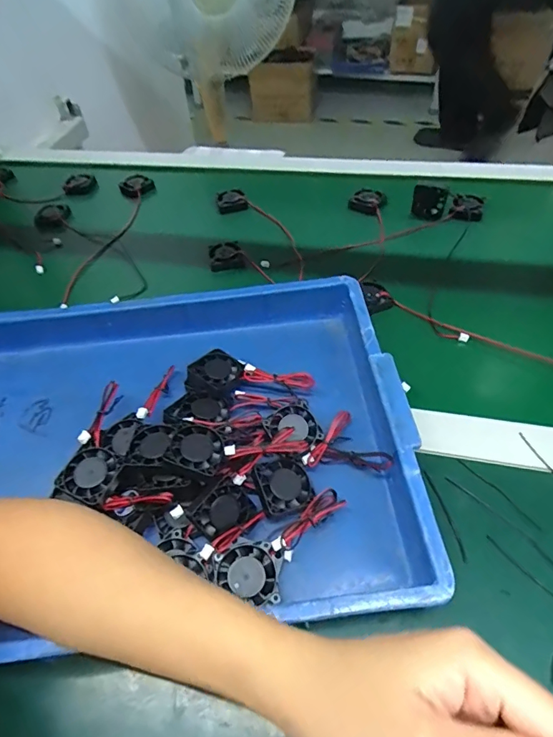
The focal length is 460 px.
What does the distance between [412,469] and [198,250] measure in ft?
1.358

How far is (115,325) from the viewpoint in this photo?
45.4cm

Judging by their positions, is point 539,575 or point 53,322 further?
point 53,322

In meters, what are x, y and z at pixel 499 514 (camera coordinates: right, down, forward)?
(0.163, 0.107, 0.338)

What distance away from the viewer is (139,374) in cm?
44.0

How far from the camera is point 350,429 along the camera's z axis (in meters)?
0.393

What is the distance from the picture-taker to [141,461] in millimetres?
341

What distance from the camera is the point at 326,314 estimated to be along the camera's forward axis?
465mm

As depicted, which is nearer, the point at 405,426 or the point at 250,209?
the point at 405,426

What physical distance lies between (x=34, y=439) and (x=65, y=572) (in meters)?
0.187

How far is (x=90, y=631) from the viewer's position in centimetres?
24.6

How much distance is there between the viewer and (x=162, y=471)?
340mm

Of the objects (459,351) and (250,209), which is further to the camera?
(250,209)

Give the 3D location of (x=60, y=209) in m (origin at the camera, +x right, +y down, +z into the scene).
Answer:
(-0.319, -0.236, 0.683)

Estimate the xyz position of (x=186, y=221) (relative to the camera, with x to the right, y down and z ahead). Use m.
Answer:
(-0.151, -0.247, 0.774)

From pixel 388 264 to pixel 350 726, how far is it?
17.19 inches

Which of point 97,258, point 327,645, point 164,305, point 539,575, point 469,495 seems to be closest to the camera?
point 327,645

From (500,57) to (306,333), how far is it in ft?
7.994

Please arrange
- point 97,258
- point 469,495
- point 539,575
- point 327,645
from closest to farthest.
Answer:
1. point 327,645
2. point 539,575
3. point 469,495
4. point 97,258

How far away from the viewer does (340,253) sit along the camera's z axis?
57.2cm

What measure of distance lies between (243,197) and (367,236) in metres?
0.187

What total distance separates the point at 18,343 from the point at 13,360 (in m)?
0.017

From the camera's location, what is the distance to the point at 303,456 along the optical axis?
1.175 ft
